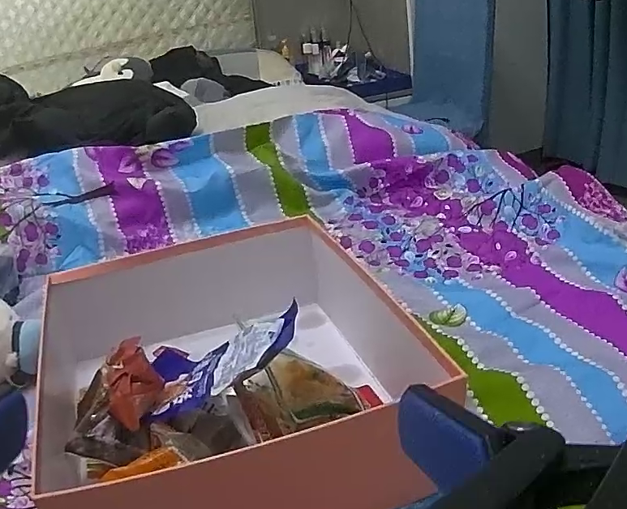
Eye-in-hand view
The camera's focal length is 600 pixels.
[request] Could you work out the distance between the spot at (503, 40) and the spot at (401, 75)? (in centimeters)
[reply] 50
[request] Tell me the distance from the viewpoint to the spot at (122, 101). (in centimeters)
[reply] 116
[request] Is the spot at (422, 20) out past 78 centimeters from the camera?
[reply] Yes.
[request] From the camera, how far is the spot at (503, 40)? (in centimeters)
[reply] 221
